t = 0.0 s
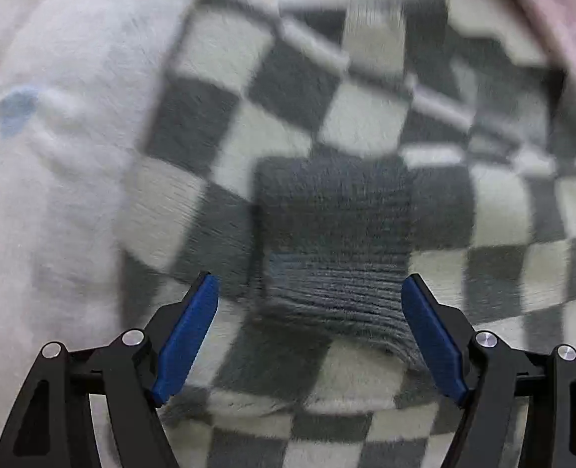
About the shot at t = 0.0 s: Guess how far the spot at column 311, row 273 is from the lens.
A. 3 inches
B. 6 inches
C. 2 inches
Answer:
B.
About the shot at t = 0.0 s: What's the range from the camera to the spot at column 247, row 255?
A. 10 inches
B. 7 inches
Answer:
B.
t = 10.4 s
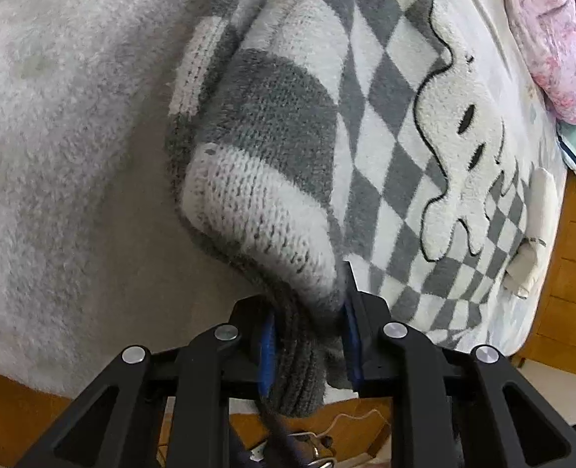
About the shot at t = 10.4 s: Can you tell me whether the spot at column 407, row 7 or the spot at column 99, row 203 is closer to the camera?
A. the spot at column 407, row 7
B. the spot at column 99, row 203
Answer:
B.
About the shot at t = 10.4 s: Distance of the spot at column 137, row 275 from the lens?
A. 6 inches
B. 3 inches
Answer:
A.
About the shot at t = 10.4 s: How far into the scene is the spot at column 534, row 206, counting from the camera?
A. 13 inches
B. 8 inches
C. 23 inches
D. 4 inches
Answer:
C.
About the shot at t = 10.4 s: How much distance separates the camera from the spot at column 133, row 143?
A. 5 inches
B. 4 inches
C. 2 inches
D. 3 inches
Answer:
A.
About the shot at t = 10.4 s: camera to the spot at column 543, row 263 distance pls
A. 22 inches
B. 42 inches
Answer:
A.
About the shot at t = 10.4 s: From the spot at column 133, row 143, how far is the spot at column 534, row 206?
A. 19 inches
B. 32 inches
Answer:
B.
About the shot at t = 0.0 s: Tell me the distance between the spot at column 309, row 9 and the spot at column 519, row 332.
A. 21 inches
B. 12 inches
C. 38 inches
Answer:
B.
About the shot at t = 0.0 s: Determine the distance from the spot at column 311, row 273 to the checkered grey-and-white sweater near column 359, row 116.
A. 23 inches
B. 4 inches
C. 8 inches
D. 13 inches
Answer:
B.
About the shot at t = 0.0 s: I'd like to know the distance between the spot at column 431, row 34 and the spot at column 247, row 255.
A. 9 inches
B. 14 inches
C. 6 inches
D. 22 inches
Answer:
A.
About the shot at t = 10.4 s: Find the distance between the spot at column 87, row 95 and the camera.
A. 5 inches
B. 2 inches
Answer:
A.
